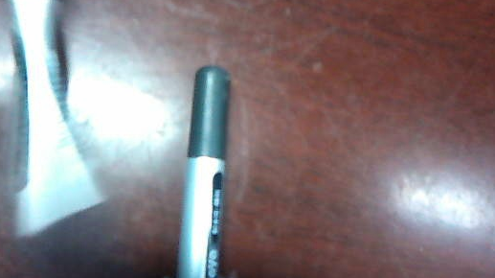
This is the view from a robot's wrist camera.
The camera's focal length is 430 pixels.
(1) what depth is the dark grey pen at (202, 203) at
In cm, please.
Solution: 10.6 centimeters
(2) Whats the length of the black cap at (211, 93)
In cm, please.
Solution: 2.4 centimeters
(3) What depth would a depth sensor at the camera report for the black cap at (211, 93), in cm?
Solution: 11.4 centimeters
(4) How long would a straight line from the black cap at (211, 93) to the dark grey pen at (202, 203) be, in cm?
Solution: 2.8 centimeters
